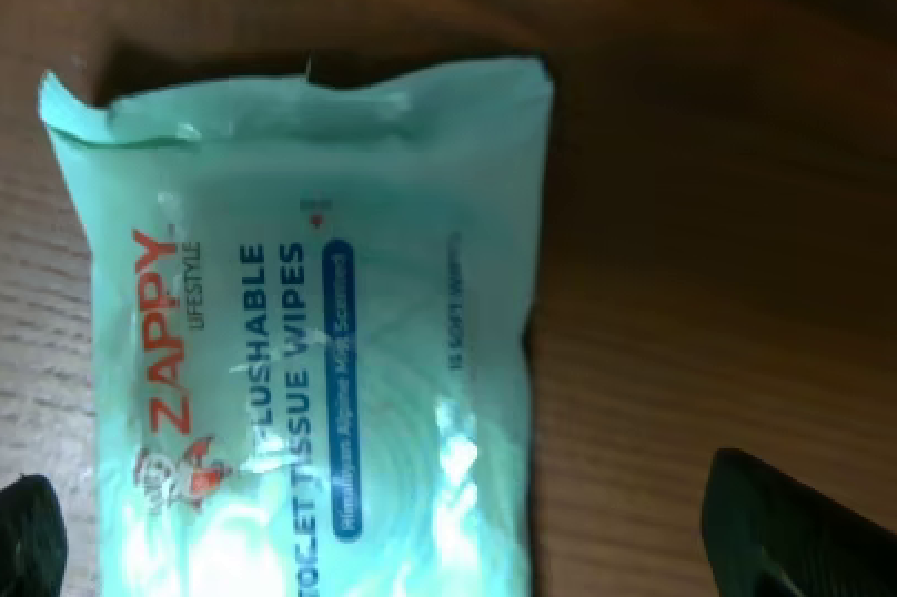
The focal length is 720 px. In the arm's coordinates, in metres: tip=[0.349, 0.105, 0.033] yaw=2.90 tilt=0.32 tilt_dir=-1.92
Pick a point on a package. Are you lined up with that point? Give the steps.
Package: at (309, 214)
Spot straight below the gripper: (360, 493)
Offset right in the picture ≈ -0.008 m
Offset up in the picture ≈ 0.040 m
Picture right, in the arm's axes = (cos(yaw), sin(yaw)) = (cos(2.90), sin(2.90)) = (-0.971, 0.239)
Picture up, in the arm's axes = (-sin(yaw), cos(yaw)) = (-0.239, -0.971)
Move = offset right · picture right + offset up · picture up = -0.008 · (-0.971, 0.239) + 0.040 · (-0.239, -0.971) = (-0.002, -0.041) m
Goal = tip + move = (0.349, 0.105) + (-0.002, -0.041) = (0.347, 0.064) m
Distance to move = √((-0.002)² + (-0.041)²) = 0.041 m
Lined up (within 0.02 m)? 0.041 ≥ 0.02, so no
